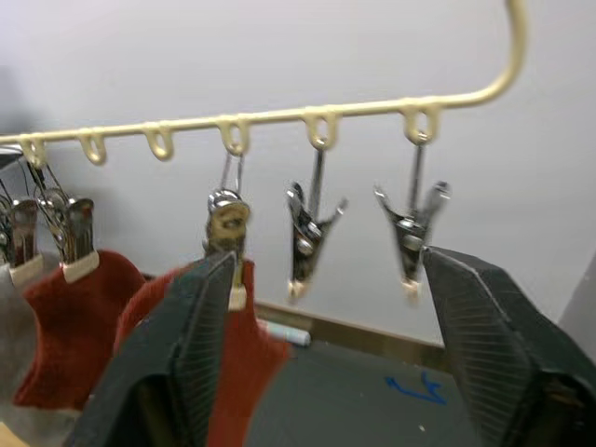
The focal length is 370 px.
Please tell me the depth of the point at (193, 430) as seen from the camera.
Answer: About 0.067 m.
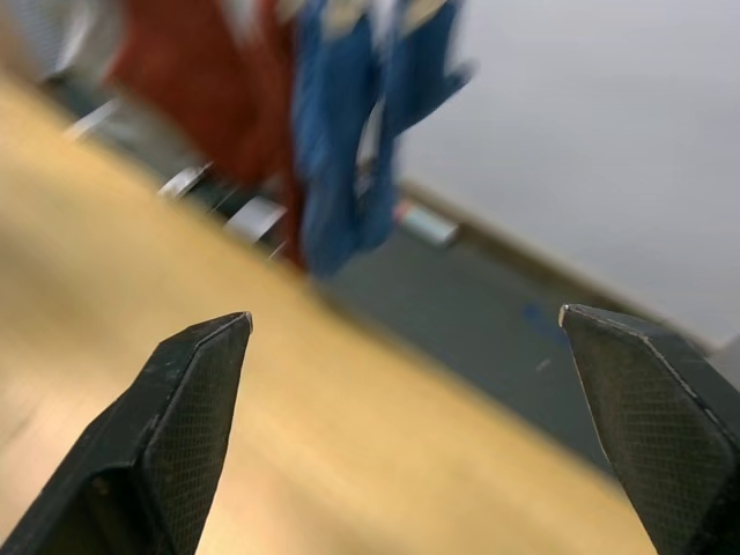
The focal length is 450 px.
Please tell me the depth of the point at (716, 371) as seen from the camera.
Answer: About 0.068 m.
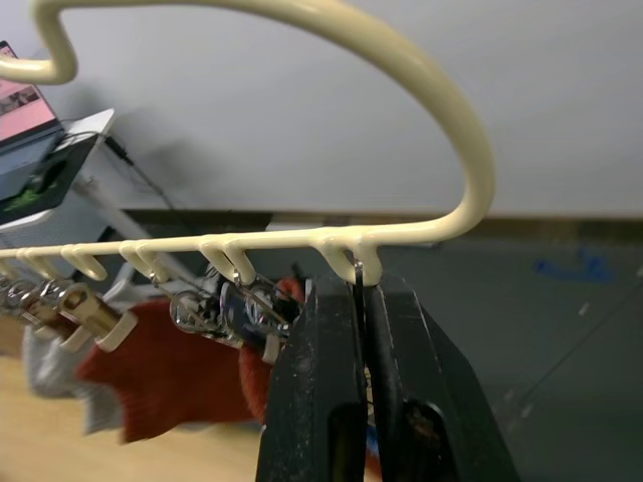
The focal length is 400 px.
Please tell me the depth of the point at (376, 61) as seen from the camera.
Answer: About 0.073 m.
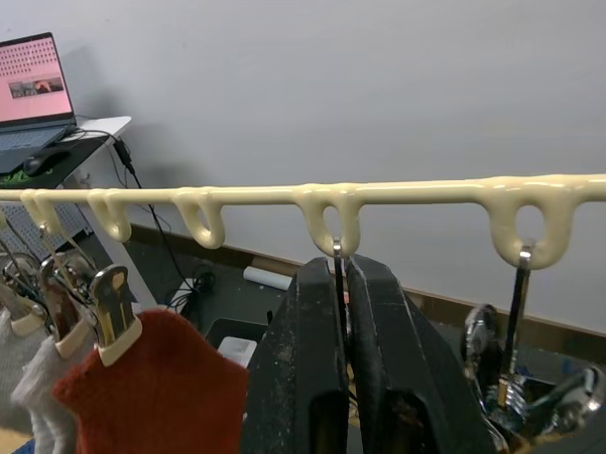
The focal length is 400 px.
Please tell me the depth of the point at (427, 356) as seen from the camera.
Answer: About 0.064 m.
